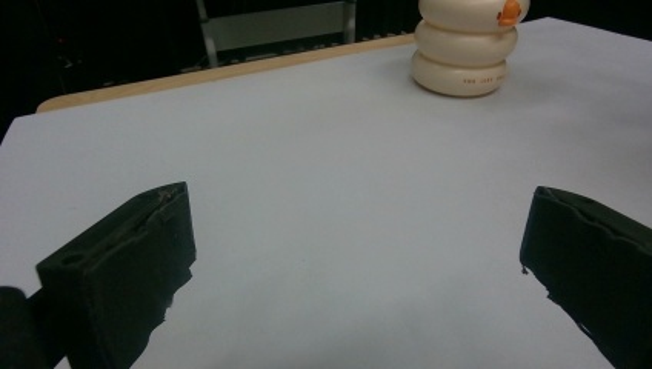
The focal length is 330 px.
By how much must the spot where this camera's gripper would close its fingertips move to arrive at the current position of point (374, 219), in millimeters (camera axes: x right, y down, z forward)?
(22, 16, 104)

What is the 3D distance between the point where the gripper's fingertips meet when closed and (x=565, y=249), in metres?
0.06

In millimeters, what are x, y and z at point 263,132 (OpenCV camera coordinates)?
(-55, -46, 301)

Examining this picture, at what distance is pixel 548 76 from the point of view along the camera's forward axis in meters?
0.39

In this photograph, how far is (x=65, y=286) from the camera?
0.06 metres

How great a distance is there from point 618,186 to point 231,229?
0.898 ft

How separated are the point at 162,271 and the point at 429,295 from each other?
139 millimetres

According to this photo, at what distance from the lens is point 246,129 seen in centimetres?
30.6

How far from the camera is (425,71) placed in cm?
35.2

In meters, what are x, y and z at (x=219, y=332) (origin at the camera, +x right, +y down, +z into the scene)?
(-0.051, 0.071, 0.159)

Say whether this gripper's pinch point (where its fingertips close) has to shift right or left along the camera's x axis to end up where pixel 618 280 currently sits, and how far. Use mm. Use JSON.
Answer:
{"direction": "right", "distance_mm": 46}

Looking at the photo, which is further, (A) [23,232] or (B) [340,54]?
(B) [340,54]

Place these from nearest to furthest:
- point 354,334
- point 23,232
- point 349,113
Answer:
point 354,334, point 23,232, point 349,113

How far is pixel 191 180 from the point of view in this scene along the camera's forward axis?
0.25 metres

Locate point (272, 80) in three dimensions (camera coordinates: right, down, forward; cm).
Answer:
(-6.1, -12.2, 39.3)

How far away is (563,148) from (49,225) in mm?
388

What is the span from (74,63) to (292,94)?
56.43 inches

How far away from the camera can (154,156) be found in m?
0.28

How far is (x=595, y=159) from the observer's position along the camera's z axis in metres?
0.26

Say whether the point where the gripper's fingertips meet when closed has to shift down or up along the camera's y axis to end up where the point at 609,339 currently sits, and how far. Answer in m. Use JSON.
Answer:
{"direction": "down", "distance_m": 0.024}

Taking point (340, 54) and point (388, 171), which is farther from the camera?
point (340, 54)

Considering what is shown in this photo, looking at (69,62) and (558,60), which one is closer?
(558,60)

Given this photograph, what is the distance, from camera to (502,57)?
326 millimetres

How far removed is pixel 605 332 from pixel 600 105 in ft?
1.20

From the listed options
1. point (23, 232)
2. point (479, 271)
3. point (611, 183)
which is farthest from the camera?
point (611, 183)

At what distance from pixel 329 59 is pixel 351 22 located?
4.742 ft

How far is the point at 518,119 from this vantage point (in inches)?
12.39
